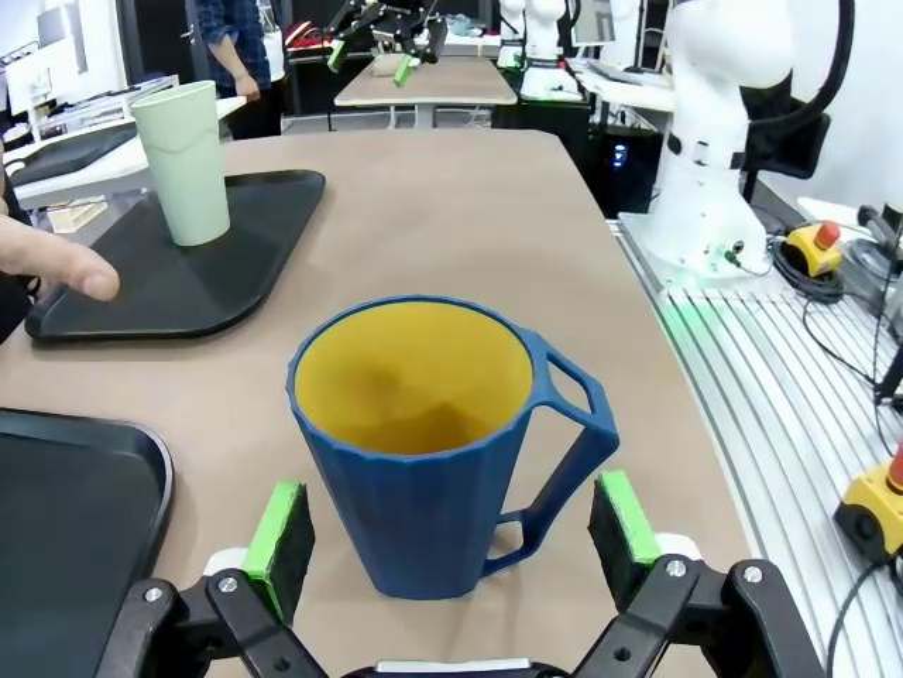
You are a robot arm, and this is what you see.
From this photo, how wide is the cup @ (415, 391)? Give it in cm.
Approximately 9.5 cm
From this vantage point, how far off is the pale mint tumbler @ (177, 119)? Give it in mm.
Approximately 391 mm
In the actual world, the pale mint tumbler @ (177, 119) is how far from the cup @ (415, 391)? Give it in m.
Approximately 0.379 m
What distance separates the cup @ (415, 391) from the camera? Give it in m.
Approximately 0.205 m
